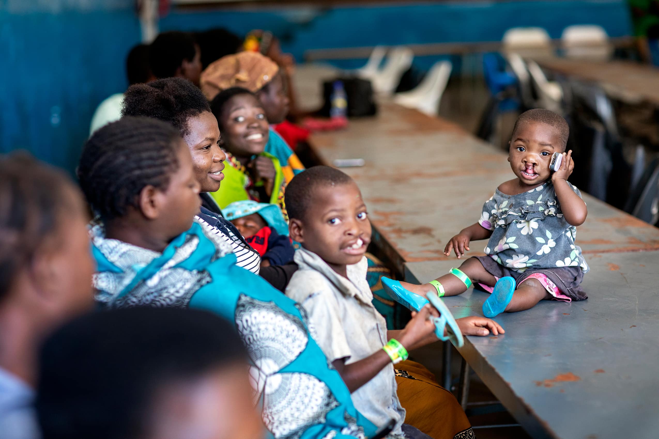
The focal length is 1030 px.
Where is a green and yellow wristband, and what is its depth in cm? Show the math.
Position in the image: (454, 274)
Opposite edges: (435, 288), (467, 276)
Size in the image = sqrt((467 - 435)^2 + (288 - 276)^2) = 34 px
Physical size ≈ 8.6 cm
Depth = focal length * physical size / size in the image = 1030 * 8.6 / 34 = 260.5 cm
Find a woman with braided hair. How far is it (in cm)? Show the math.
Position in the image: (205, 158)
Opposite edges: (155, 81), (282, 291)
Size in the image = sqrt((282 - 155)^2 + (291 - 81)^2) = 245 px
Physical size ≈ 59.1 cm
Depth = focal length * physical size / size in the image = 1030 * 59.1 / 245 = 248.5 cm
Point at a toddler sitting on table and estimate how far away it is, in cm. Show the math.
Position in the image: (520, 229)
Opposite edges: (483, 312), (568, 126)
Size in the image = sqrt((568 - 483)^2 + (312 - 126)^2) = 205 px
Physical size ≈ 49.7 cm
Depth = focal length * physical size / size in the image = 1030 * 49.7 / 205 = 249.7 cm
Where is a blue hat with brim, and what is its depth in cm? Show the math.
Position in the image: (261, 210)
Opposite edges: (227, 206), (287, 223)
Size in the image = sqrt((287 - 227)^2 + (223 - 206)^2) = 62 px
Physical size ≈ 18.5 cm
Depth = focal length * physical size / size in the image = 1030 * 18.5 / 62 = 307.3 cm
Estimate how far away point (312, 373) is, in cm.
201.3
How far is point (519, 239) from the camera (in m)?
2.514
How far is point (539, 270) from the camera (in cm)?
248.2
